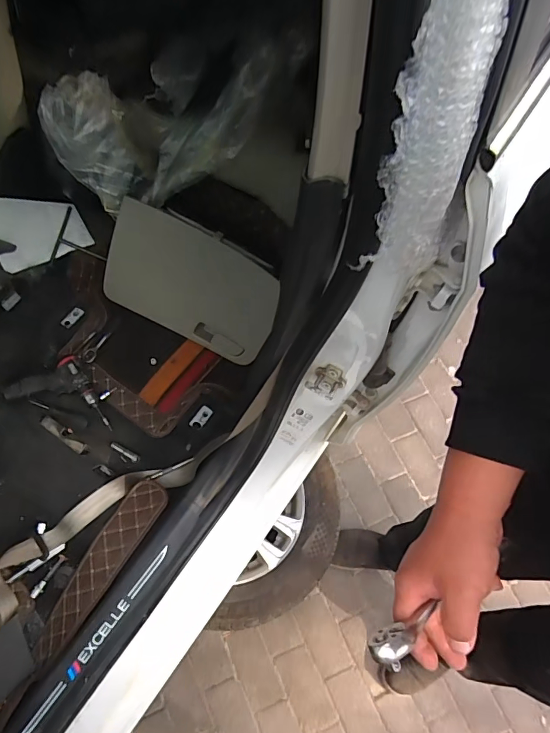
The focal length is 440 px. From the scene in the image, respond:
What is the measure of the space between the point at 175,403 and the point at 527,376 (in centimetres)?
82.2

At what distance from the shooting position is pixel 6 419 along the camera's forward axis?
970mm

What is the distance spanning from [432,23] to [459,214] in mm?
223

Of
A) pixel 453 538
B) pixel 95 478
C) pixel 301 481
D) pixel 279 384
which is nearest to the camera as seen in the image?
pixel 453 538

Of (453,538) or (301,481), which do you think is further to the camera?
(301,481)

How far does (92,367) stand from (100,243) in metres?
0.337

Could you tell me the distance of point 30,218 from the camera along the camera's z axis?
3.398 ft

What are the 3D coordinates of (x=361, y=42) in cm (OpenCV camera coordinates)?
(5.6, -22.6, 36.4)

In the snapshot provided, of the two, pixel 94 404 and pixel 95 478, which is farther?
pixel 94 404

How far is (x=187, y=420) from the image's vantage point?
1.031 meters

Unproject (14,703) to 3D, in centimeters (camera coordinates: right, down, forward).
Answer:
(-49.3, 64.2, 68.7)

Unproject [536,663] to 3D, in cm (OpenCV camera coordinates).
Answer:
(41.2, 48.5, 70.1)

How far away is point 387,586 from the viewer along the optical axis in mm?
1213

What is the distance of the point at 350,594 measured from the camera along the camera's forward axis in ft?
3.894

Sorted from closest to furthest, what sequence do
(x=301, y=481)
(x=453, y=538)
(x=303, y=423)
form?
(x=453, y=538)
(x=303, y=423)
(x=301, y=481)

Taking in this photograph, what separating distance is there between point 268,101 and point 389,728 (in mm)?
1490

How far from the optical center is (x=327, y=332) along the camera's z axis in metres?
0.532

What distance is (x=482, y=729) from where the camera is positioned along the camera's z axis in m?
1.097

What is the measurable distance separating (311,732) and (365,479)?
68.8cm

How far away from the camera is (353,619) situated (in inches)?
45.73

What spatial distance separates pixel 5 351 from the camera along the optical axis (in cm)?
98.7

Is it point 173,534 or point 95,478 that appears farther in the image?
point 95,478

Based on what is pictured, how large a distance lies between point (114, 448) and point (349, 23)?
90.4 cm
